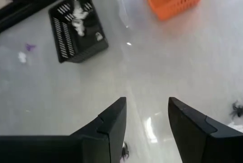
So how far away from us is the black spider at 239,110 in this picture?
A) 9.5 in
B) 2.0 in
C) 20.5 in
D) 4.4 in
A
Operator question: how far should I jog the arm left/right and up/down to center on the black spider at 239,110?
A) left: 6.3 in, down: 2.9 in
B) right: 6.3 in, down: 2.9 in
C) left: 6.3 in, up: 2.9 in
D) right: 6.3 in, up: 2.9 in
B
